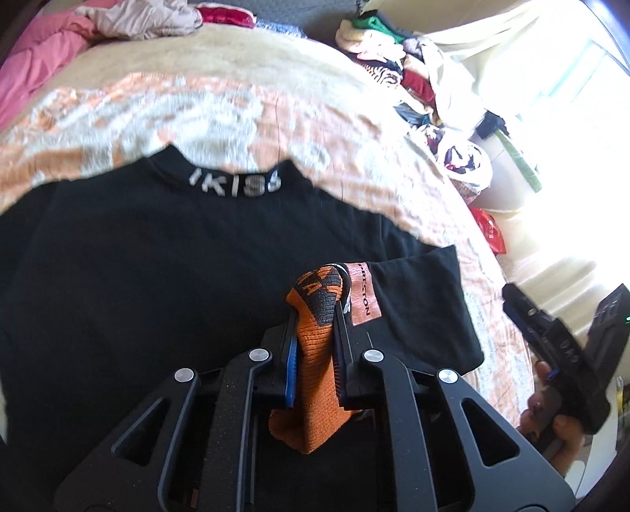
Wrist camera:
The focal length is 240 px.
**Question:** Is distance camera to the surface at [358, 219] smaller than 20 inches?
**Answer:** Yes.

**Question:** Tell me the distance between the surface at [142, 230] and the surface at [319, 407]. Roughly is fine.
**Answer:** 7 inches or so.

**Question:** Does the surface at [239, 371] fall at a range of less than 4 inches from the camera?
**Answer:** Yes.

